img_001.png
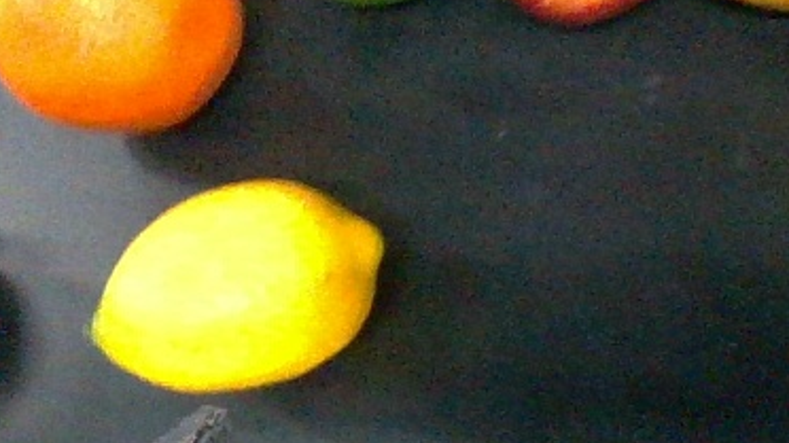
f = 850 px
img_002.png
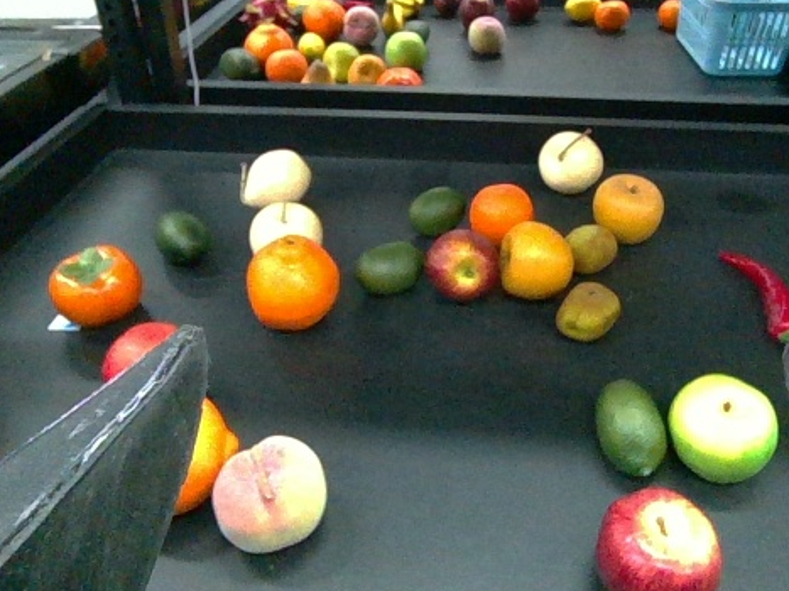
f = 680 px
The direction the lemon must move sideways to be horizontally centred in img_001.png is right.
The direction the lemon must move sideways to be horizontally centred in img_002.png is left.
